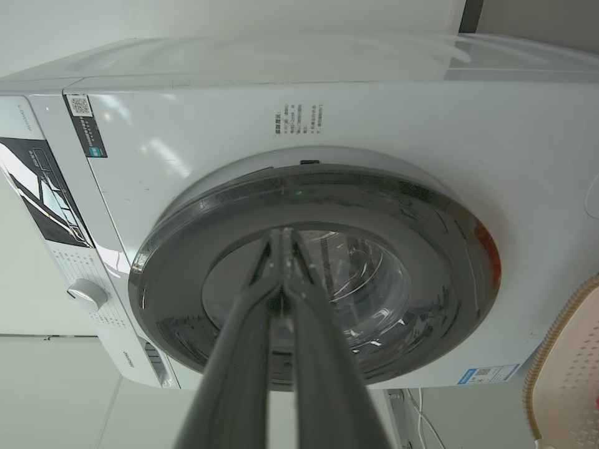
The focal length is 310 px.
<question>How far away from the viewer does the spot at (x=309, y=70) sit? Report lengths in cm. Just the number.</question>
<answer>33.1</answer>
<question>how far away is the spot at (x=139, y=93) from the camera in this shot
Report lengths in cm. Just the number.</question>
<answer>28.3</answer>
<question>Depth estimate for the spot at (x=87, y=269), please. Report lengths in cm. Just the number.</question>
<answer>41.1</answer>
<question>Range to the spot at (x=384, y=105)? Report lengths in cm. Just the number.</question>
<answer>31.0</answer>
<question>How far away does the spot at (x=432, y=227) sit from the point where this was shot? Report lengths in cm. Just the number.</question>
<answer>34.2</answer>
